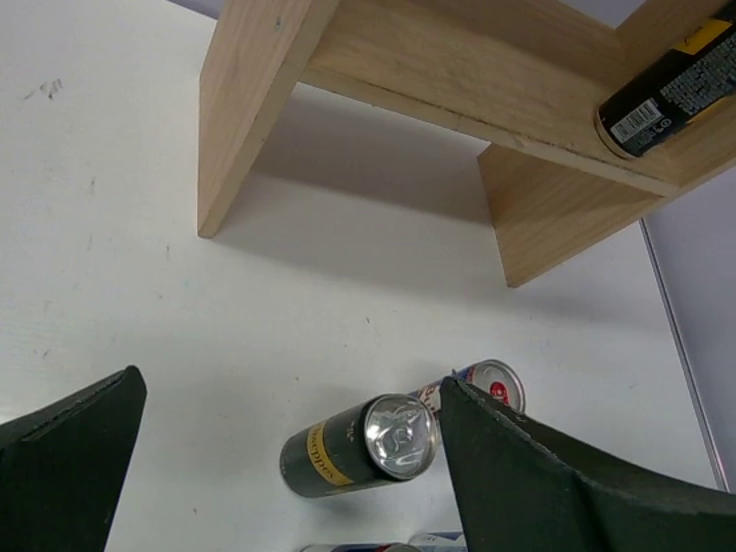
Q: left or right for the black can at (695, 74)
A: Right
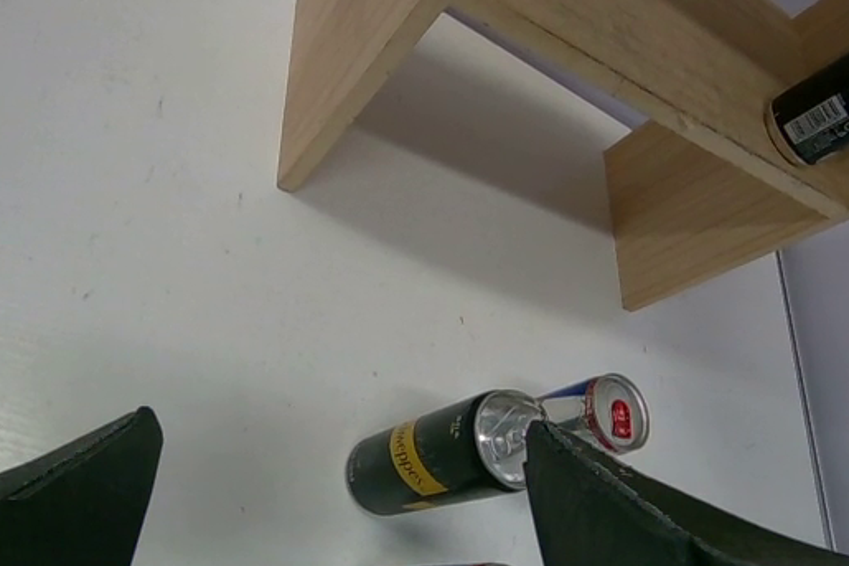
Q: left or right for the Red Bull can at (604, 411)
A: Right
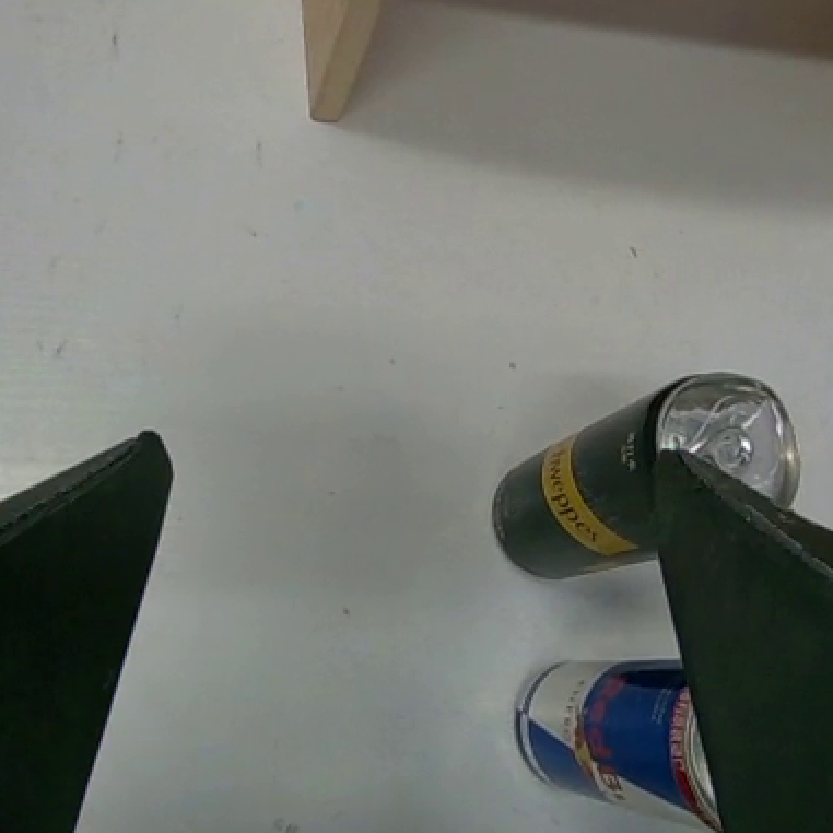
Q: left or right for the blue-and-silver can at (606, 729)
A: Right
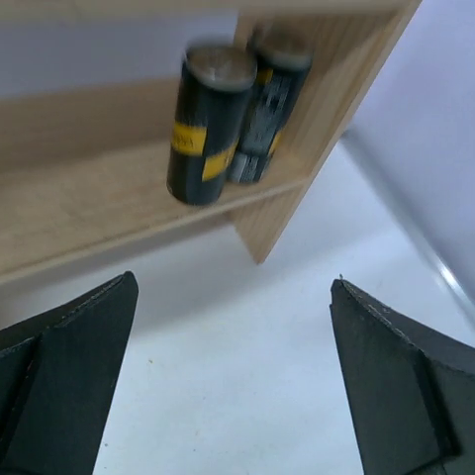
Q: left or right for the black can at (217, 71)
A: Left
